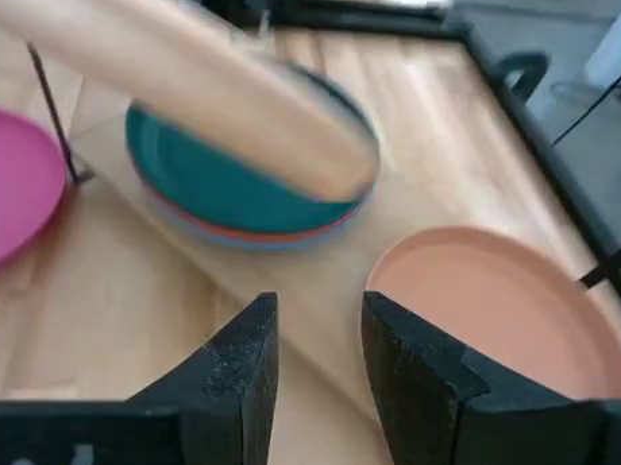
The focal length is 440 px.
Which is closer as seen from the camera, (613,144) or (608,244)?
(608,244)

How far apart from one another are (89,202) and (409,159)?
334 mm

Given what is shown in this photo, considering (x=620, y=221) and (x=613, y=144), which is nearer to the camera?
(x=620, y=221)

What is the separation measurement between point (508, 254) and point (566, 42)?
3039 mm

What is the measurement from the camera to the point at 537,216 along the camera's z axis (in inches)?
19.10

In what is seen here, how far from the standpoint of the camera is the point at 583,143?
2136 millimetres

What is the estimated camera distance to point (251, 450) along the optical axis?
0.226ft

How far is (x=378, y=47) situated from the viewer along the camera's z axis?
0.636m

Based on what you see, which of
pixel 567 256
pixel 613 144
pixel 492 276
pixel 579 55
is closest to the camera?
pixel 492 276

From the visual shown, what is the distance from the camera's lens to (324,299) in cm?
31.9

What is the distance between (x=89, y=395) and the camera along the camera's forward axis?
28.6cm

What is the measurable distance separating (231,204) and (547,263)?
0.241m

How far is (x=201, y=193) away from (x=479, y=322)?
0.747ft

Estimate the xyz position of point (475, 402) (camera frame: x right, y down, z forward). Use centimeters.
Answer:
(2.2, 2.3, 5.9)

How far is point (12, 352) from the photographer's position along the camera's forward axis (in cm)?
29.1

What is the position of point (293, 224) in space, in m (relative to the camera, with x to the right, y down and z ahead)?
(-0.013, -0.006, 0.308)

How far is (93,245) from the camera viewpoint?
13.89 inches

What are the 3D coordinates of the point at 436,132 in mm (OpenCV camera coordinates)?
(151, -121, 540)

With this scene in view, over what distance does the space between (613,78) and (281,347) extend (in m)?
2.838

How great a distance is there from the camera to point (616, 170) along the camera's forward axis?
2.051 metres

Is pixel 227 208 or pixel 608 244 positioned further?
pixel 608 244

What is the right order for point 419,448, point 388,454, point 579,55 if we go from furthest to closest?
point 579,55, point 388,454, point 419,448

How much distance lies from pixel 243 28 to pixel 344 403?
504mm
